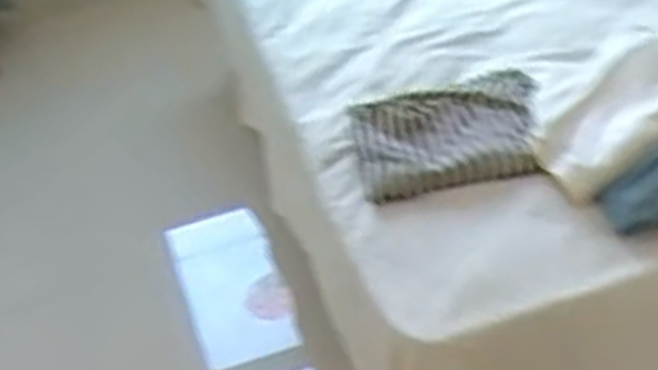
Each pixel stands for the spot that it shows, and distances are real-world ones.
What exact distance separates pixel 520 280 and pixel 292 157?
66.7cm

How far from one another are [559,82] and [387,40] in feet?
1.056

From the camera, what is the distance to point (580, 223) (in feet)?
3.439

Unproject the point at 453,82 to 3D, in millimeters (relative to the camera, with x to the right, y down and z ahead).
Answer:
(165, -136, 1319)

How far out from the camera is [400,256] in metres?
1.066

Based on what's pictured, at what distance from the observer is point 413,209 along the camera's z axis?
1129 mm

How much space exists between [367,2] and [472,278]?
71.9 cm

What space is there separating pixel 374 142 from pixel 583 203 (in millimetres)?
272

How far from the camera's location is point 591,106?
3.769 feet

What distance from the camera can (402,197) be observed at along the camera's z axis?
1.140 m

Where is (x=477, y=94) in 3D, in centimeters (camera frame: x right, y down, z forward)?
(19.2, -11.6, 127.9)

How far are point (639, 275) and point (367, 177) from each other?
0.340 meters

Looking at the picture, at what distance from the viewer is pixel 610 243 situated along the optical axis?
102.1 centimetres

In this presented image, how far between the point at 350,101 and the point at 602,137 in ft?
1.176

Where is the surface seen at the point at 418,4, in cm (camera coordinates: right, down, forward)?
(14.2, -28.4, 156.7)

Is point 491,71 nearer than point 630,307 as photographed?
No

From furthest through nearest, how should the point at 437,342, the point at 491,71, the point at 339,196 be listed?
the point at 491,71, the point at 339,196, the point at 437,342

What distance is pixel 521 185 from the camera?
112.1 cm

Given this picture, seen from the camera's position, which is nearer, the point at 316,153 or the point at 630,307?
the point at 630,307

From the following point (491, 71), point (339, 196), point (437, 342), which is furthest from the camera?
point (491, 71)

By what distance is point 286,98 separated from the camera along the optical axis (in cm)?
142.3

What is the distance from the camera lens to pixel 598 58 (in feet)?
4.068

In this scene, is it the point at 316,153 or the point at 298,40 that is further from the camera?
the point at 298,40
